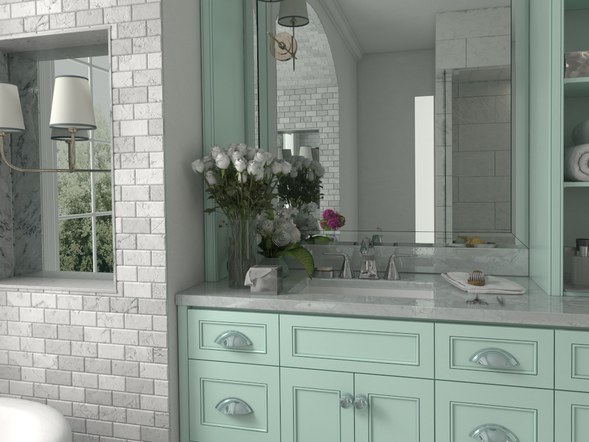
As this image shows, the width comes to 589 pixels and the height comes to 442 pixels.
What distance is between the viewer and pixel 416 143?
2.58 meters

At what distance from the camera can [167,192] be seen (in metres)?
2.09

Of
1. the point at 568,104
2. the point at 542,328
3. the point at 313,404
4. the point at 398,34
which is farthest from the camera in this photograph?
the point at 398,34

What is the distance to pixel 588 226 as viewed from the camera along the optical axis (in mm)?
2388

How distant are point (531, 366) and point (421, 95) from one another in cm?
136

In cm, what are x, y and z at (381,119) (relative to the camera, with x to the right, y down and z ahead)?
(44, -41, 262)

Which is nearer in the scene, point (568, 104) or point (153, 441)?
point (153, 441)

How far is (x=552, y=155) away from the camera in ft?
6.63

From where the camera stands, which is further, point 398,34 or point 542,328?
point 398,34

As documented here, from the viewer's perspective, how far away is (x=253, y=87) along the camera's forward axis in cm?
277

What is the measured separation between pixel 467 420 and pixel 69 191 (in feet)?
6.44

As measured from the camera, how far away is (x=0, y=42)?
2283 mm

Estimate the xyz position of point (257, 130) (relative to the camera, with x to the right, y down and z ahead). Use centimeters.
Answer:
(-20, -38, 278)

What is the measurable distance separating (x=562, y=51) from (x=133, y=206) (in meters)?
1.82

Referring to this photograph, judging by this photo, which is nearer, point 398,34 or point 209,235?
point 209,235

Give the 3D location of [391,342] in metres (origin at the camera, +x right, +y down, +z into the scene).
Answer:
(0.37, 0.54, 1.93)

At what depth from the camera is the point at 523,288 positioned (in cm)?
206

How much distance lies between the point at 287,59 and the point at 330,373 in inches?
63.8

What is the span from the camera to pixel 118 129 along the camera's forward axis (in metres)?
2.11

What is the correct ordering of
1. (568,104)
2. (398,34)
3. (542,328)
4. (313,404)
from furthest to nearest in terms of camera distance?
(398,34) > (568,104) > (313,404) > (542,328)

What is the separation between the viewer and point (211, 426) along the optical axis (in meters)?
2.13

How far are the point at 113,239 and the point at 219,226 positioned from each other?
1.68 ft

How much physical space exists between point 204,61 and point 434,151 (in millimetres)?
1207
